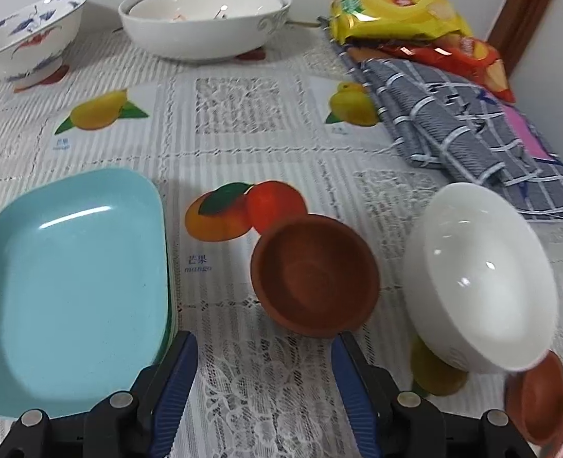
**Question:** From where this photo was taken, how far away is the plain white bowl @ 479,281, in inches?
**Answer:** Roughly 8.1 inches.

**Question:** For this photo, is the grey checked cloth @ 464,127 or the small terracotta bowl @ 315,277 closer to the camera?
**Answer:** The small terracotta bowl is nearer.

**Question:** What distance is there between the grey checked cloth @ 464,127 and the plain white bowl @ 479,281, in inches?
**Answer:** It's about 4.8 inches.

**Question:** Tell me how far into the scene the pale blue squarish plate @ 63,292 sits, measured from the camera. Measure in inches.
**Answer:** The pale blue squarish plate @ 63,292 sits about 6.1 inches away.

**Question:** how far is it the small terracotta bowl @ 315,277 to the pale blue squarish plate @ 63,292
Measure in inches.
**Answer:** That's roughly 6.0 inches.

